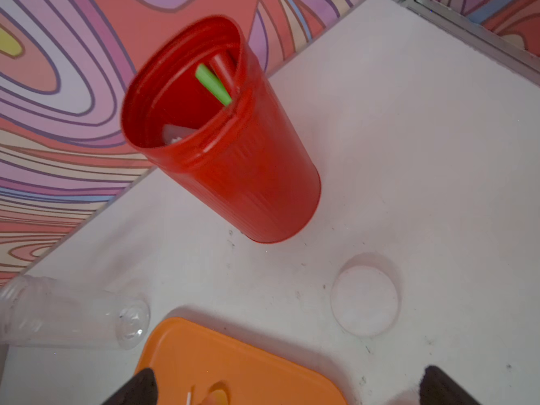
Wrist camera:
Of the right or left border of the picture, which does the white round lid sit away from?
Left.
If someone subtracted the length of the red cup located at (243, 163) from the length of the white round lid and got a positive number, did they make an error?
Yes.
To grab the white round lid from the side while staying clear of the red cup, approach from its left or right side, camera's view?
Right.
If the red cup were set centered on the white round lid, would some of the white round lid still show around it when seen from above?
No.
